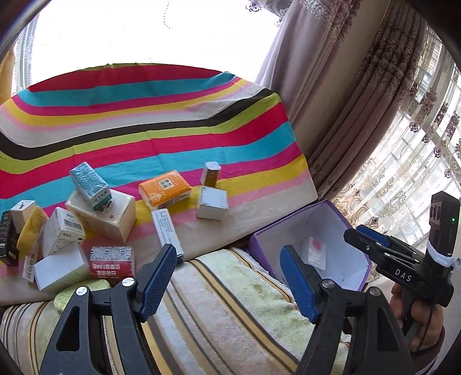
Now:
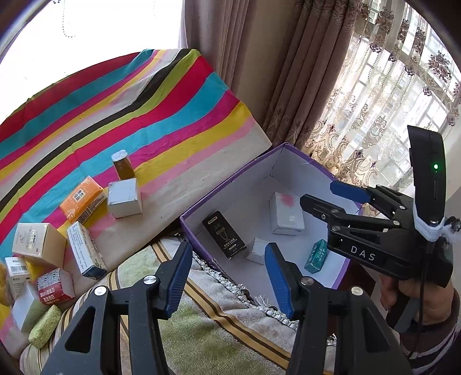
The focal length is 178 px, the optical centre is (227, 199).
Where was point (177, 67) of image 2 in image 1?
[258, 104]
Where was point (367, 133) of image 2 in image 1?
[386, 203]
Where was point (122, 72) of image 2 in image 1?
[202, 84]
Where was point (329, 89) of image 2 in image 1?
[365, 157]
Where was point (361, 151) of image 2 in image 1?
[377, 219]
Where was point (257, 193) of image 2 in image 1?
[293, 233]
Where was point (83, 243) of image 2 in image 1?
[173, 231]
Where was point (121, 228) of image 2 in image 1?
[200, 227]
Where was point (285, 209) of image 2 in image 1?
[315, 251]
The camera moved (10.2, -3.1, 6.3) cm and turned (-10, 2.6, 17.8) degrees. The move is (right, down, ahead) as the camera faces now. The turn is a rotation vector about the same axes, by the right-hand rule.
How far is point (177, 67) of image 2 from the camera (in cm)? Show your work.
In image 1: (258, 104)
Lens distortion: too large to triangulate
Depth: about 36.7 cm
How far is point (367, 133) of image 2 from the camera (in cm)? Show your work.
In image 1: (386, 203)
Lens distortion: too large to triangulate
Depth: about 68.0 cm
